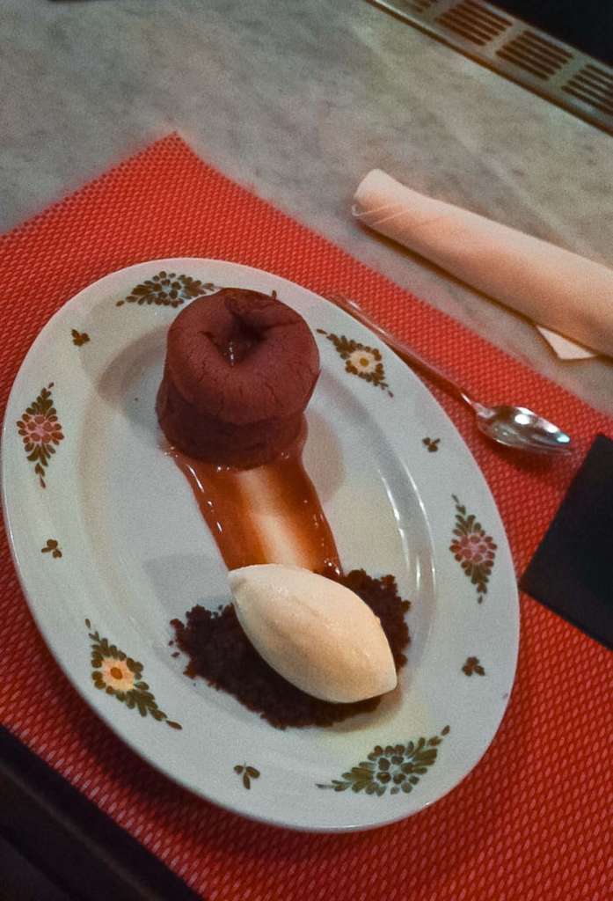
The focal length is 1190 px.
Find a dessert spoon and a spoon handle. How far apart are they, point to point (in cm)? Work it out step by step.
Dessert spoon: at (486, 416), depth ≈ 57.8 cm
Spoon handle: at (405, 350), depth ≈ 59.6 cm
Gap in the image plane ≈ 5.0 cm
Depth gap = 59.6 − 57.8 = 1.8 cm
Straight-line distance = √(gap in the image plane² + depth gap²) = √(5.0² + 1.8²) = 5.3 cm
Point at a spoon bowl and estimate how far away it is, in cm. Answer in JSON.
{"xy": [521, 428], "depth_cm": 57.4}
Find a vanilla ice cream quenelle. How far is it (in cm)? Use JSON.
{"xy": [313, 632], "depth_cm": 46.9}
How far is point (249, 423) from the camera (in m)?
0.521
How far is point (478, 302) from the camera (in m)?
0.646
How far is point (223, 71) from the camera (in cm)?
71.6
